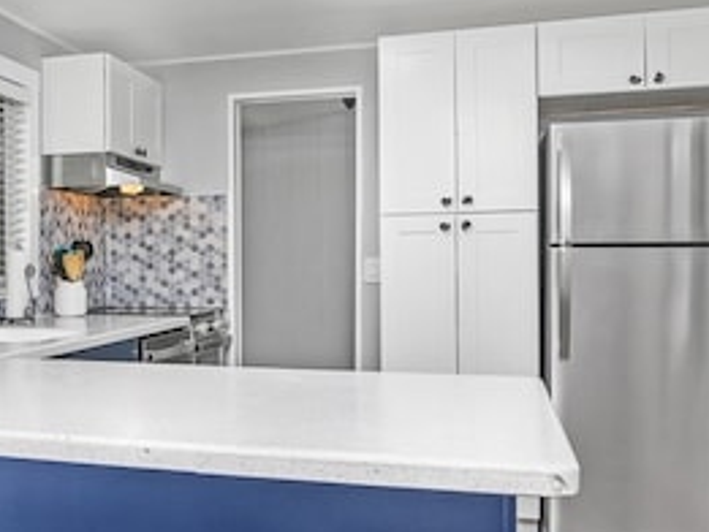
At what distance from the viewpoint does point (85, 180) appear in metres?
3.88

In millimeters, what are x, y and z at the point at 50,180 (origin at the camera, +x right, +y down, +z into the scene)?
(-1410, -401, 3922)

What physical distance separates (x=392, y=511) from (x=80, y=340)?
175cm

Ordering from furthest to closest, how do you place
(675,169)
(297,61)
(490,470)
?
(297,61) → (675,169) → (490,470)

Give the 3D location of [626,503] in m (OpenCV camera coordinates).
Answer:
(1.02, 0.93, 3.82)

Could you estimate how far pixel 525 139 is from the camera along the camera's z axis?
13.2 ft

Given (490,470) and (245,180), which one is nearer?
(490,470)

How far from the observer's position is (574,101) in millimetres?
4278

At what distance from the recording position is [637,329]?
12.5ft

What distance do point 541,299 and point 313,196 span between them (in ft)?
4.44

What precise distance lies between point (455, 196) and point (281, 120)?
4.15 ft

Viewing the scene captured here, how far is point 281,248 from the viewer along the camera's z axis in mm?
4887

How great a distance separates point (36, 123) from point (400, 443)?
125 inches

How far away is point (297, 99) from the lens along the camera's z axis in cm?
471

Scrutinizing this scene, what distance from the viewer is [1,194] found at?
372cm

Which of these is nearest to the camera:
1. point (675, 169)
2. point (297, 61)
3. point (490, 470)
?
point (490, 470)

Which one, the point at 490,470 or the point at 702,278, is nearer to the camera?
the point at 490,470

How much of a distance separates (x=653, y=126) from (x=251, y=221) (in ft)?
6.73

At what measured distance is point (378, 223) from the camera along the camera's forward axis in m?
4.42

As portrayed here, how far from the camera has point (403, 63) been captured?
405cm

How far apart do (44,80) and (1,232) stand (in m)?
0.77

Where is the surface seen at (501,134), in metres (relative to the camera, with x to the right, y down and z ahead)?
(0.59, -0.57, 4.02)

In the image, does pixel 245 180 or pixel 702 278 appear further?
pixel 245 180
